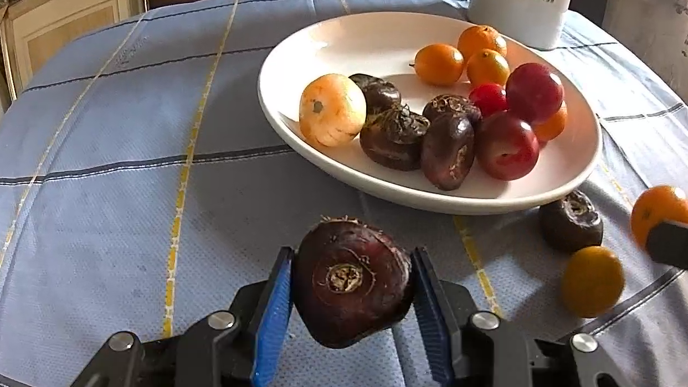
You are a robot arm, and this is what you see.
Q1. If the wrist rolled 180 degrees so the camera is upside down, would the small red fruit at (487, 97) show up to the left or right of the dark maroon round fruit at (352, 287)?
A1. left

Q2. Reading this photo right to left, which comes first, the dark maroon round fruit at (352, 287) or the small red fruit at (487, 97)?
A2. the small red fruit

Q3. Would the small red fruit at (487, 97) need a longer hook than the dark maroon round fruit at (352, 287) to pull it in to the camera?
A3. yes

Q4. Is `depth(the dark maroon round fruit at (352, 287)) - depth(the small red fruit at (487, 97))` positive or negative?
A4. negative

